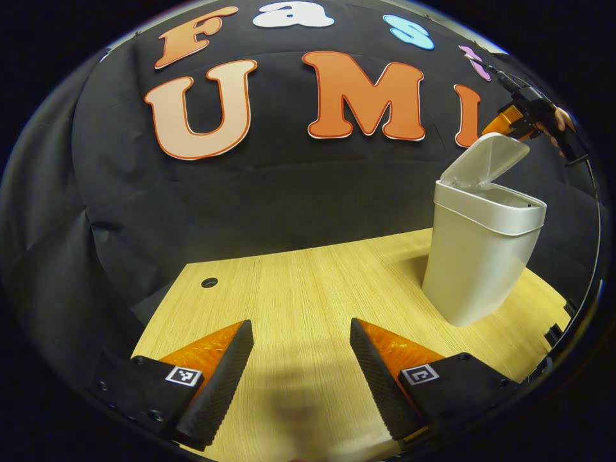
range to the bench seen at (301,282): 527 millimetres
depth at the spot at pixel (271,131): 432 millimetres
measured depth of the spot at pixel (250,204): 526 millimetres
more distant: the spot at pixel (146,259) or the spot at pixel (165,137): the spot at pixel (146,259)
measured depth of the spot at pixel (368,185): 564 millimetres
